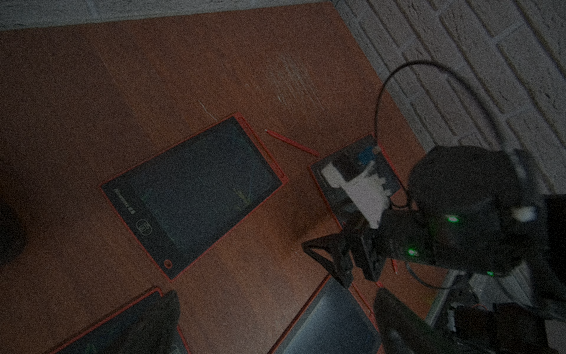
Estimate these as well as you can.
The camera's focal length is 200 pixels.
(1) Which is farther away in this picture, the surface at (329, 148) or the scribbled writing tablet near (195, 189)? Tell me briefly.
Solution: The surface at (329, 148), I'd say.
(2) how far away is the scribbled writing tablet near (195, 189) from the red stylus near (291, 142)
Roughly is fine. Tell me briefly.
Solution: The distance is about 18 cm.
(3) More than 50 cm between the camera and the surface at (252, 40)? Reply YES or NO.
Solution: NO.
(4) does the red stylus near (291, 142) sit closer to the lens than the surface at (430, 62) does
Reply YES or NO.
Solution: YES.
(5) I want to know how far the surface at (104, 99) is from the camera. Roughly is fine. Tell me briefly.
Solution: Its depth is about 27 cm.
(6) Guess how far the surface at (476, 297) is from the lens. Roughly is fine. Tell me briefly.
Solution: Approximately 43 cm.
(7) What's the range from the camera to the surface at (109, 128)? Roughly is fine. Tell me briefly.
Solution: I'd say 26 cm.
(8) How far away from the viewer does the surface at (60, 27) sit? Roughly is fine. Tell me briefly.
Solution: Its depth is about 27 cm.
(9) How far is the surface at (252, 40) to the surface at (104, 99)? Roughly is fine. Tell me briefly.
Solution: About 28 cm apart.
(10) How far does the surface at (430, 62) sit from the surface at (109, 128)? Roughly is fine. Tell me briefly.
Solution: Looks like 66 cm.
